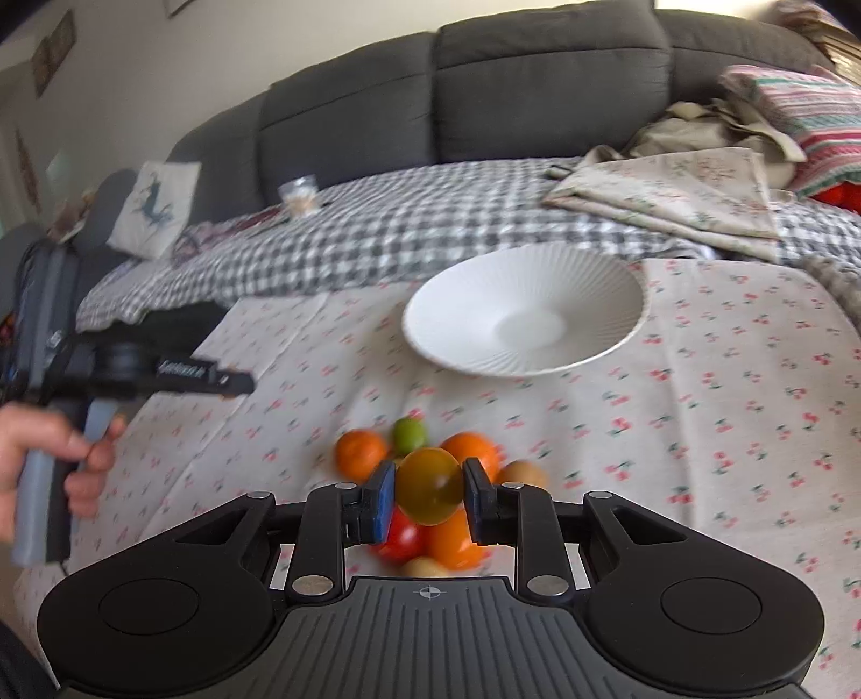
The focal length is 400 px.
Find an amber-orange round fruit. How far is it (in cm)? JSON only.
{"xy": [360, 450], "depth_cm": 26.3}
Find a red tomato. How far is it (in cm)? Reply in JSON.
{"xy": [408, 540], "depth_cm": 20.5}
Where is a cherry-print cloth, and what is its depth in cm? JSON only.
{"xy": [725, 418], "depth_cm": 22.7}
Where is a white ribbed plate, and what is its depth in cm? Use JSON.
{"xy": [551, 307], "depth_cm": 37.8}
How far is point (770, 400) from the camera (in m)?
0.218
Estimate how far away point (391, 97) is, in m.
0.869
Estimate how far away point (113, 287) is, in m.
0.978
